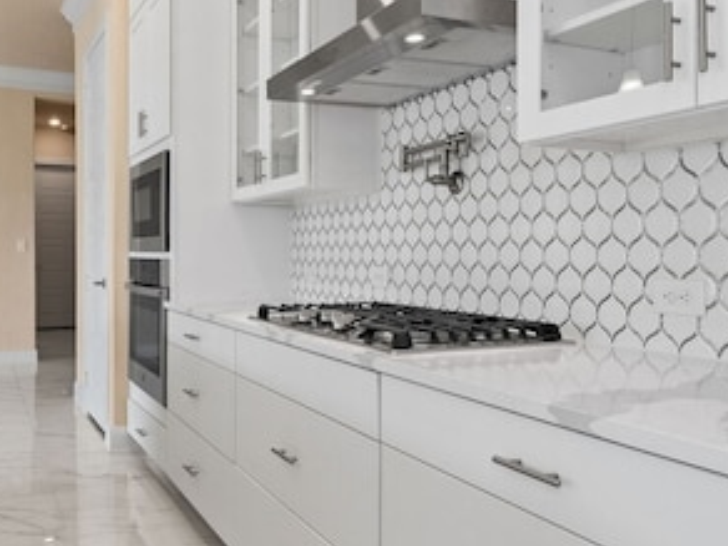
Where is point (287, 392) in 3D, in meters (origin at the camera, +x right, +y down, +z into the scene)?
(-0.21, 0.31, 1.93)

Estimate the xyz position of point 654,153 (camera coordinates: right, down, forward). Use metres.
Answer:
(0.60, -0.26, 1.67)

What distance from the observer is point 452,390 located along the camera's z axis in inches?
50.6

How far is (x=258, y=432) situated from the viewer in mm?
2125

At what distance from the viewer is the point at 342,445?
1.67m

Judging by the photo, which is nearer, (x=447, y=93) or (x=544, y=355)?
(x=544, y=355)

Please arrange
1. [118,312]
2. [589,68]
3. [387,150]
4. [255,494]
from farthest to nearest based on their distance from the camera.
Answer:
[118,312] → [387,150] → [255,494] → [589,68]

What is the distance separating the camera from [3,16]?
512cm

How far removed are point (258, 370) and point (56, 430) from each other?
8.77 feet

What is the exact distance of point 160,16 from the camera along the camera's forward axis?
3.24 metres

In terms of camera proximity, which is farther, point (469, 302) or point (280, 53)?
point (280, 53)

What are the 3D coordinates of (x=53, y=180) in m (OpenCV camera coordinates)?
(-3.99, -1.18, 9.03)

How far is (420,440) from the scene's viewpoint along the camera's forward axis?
1.39 meters

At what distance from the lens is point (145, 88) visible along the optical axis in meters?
3.44

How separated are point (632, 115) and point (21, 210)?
6520mm

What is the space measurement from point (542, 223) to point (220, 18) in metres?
1.95

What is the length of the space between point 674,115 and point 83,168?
4505 mm

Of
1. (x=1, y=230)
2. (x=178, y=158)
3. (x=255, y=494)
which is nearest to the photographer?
(x=255, y=494)

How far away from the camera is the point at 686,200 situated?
160 cm

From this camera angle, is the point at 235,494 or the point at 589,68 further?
the point at 235,494

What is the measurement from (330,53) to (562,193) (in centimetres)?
72

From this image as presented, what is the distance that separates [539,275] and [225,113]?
1798mm

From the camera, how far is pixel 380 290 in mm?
2668
